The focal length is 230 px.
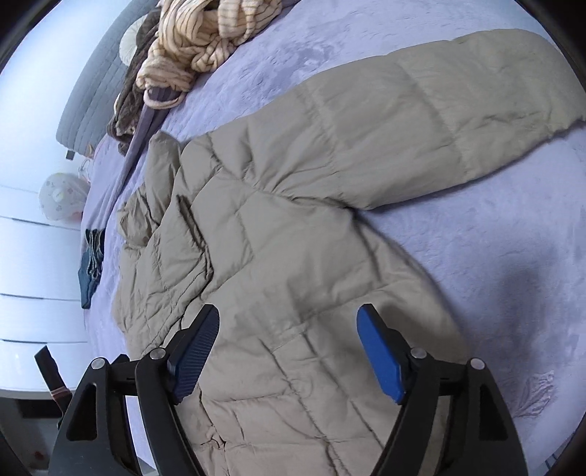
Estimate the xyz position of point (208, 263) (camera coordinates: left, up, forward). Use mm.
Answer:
(94, -28, 238)

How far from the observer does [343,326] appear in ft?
0.469

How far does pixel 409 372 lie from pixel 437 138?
0.155 metres

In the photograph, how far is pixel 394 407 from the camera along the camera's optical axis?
0.346 feet

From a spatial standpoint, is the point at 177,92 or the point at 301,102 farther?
the point at 177,92

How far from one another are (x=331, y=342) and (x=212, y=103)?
40.6 centimetres

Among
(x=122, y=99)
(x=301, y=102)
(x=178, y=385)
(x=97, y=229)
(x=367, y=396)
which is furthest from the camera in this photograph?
(x=97, y=229)

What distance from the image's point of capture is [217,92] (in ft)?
1.102

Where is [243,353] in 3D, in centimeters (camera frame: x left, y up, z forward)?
(4.4, -10.3, 18.0)

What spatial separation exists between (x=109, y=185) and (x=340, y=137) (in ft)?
2.694

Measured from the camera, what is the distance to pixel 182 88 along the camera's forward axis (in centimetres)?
41.1

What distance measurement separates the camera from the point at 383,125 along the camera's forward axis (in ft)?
0.492

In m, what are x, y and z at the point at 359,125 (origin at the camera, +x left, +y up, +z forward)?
(-0.053, 0.090, 0.159)

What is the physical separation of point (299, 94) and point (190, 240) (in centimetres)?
20.2

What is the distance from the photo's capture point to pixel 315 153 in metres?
0.172

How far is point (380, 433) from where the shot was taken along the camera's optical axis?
0.336ft

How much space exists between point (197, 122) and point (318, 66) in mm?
245

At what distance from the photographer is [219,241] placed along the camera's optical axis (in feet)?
0.736

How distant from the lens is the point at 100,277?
598mm

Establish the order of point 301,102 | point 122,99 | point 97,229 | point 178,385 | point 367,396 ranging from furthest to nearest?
point 97,229
point 122,99
point 301,102
point 367,396
point 178,385

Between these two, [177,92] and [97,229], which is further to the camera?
[97,229]

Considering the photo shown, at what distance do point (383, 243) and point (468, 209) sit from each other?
0.076 meters

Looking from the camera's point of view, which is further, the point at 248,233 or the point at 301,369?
the point at 248,233
